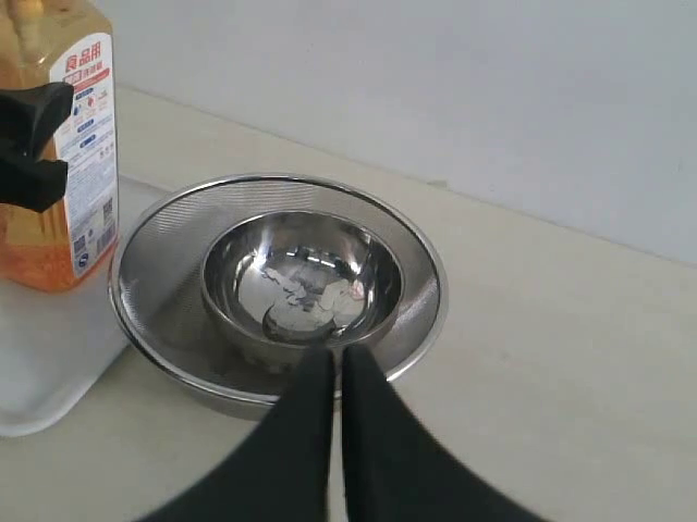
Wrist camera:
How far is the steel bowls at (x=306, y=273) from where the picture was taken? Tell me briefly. Close to 42.5 centimetres.
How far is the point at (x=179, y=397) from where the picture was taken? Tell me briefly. Close to 36.6 centimetres.
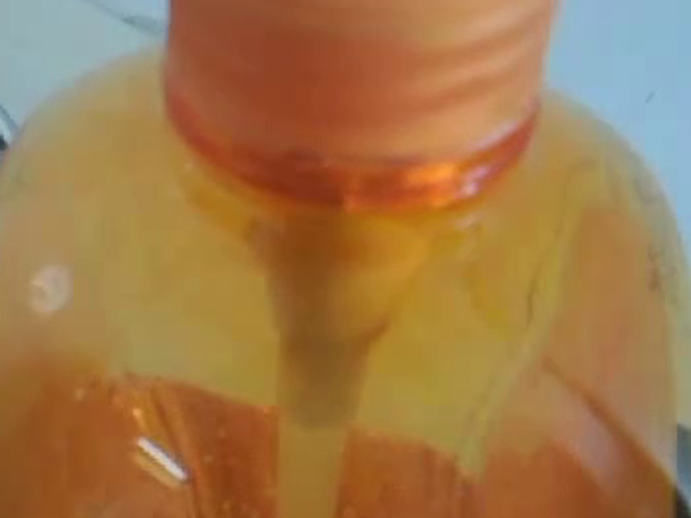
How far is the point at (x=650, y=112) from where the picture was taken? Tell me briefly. Close to 41.4 centimetres.
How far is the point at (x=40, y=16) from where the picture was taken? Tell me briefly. Close to 42.6 centimetres.
